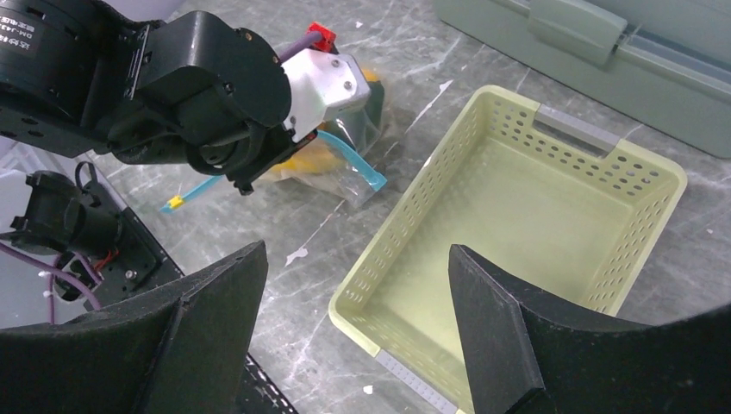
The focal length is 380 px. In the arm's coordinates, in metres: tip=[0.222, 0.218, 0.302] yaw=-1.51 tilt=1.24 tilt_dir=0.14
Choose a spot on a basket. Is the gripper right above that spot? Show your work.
Basket: pixel (536, 190)
Where the gripper would land: (426, 312)
Offset right in the image ≈ 0.134 m
Offset up in the image ≈ 0.133 m
Image right, in the arm's axes = (cos(yaw), sin(yaw)) = (cos(-1.51), sin(-1.51)) = (0.061, -0.998)
Image up, in the arm's axes = (-sin(yaw), cos(yaw)) = (0.998, 0.061)
Move = offset right * image right + offset up * image up = 0.134 * (0.061, -0.998) + 0.133 * (0.998, 0.061) = (0.141, -0.126) m
New position = tip + move = (0.222, 0.218) + (0.141, -0.126) = (0.363, 0.092) m
Distance to move = sqrt(0.141^2 + (-0.126)^2) = 0.189 m
Lined up (within 0.02 m)? 0.189 >= 0.02, so no
